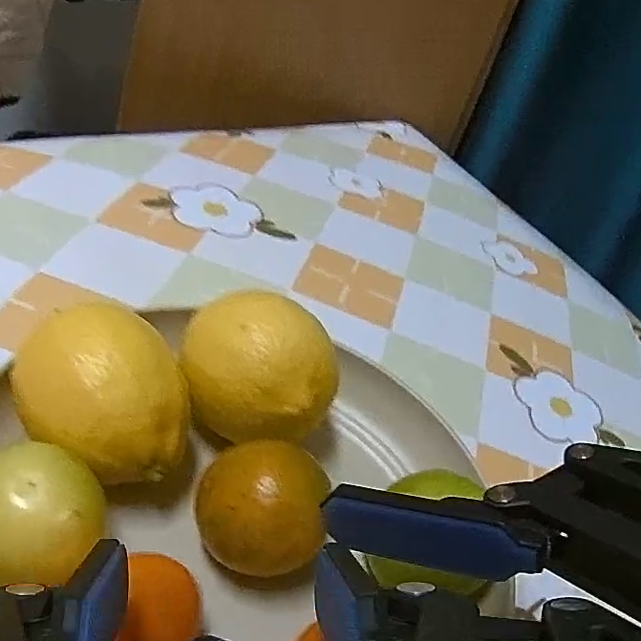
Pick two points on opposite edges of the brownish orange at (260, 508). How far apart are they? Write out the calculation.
Physical size ≈ 4.4 cm
Opposite edges: (255, 580), (266, 440)
Apparent size = √((266 - 255)² + (580 - 440)²) = 140 px
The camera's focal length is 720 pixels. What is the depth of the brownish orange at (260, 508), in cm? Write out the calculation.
Distance from the camera = focal length × physical size / apparent size = 720 × 4.4 / 140 = 22.6 cm
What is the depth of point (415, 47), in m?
0.556
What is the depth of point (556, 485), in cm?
16.4
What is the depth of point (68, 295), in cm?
32.0
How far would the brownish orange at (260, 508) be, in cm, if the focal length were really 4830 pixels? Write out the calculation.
Distance from the camera = focal length × physical size / apparent size = 4830 × 4.4 / 140 = 151.8 cm
